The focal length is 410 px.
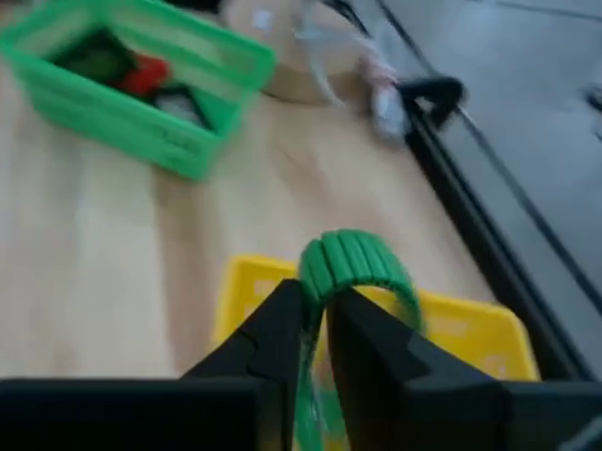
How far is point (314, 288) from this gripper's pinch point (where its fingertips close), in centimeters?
1.0

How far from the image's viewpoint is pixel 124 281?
225 millimetres

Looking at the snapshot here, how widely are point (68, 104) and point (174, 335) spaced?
0.162 meters

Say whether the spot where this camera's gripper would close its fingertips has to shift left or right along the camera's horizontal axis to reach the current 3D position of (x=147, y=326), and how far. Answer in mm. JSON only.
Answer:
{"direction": "left", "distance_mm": 86}

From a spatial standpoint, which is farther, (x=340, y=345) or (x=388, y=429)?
(x=340, y=345)

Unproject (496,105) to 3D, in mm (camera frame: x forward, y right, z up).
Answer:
(2499, 1156, 712)

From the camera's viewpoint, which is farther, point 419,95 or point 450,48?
point 450,48

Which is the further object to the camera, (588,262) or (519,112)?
(519,112)

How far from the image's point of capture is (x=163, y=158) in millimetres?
268

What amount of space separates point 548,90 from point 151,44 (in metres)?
3.139

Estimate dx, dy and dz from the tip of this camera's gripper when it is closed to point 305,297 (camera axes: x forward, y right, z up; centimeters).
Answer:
(-0.8, -0.3, 0.2)

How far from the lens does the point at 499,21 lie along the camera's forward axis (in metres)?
3.295

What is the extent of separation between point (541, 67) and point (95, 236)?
3506 millimetres

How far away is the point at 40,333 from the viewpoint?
19.5 centimetres

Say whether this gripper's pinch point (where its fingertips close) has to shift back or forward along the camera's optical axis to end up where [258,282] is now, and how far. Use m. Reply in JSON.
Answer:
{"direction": "forward", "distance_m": 0.089}

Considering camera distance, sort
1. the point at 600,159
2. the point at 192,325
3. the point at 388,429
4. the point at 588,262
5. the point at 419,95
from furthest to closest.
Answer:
the point at 600,159, the point at 588,262, the point at 419,95, the point at 192,325, the point at 388,429

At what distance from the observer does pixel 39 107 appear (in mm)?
262

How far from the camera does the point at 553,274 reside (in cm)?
177.2

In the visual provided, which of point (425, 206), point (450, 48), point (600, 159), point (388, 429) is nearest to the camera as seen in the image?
point (388, 429)

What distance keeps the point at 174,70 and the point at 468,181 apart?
254 mm

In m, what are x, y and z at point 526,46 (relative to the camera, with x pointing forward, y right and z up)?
(3.149, 1.676, 1.335)

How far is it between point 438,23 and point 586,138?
1245mm

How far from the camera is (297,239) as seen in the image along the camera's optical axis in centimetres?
27.9

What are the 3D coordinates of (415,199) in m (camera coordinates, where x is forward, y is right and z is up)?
(0.338, 0.093, 0.021)

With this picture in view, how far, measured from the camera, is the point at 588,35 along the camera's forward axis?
3.592m

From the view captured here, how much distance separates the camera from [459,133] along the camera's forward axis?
2212 millimetres

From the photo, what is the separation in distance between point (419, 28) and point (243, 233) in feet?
9.871
